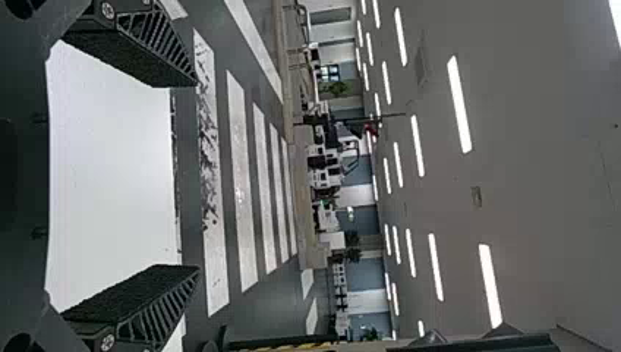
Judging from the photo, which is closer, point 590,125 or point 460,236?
point 590,125

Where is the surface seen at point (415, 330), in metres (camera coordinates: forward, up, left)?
(8.681, -4.285, -2.737)

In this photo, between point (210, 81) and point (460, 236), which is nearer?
point (210, 81)

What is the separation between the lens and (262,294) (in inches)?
144.87

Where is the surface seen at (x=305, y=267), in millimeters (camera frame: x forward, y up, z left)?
(6432, -1881, 205)

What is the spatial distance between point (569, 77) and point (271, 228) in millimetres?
3590

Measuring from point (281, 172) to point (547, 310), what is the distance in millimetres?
4149

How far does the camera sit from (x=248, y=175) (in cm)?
363.8

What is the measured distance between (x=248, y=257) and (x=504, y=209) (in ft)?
8.886

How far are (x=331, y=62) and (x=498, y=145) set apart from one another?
1083.9 centimetres

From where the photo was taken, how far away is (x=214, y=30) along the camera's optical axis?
10.107ft

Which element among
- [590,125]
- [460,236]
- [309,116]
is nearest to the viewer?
[590,125]

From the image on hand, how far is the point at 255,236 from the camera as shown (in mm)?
3665

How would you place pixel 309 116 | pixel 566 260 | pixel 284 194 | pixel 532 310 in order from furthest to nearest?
pixel 309 116 → pixel 284 194 → pixel 532 310 → pixel 566 260

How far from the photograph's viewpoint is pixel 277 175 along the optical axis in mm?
5287

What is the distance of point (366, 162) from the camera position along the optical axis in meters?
13.716

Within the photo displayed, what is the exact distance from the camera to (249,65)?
14.001ft

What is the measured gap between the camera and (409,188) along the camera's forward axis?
7.794 metres

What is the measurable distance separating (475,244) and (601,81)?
2.693 metres

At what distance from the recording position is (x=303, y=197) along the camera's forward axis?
24.302 ft

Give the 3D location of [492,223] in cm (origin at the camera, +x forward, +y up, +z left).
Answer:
(359.2, -55.7, -201.4)

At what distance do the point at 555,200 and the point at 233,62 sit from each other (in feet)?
11.009

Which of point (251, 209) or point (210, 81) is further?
point (251, 209)
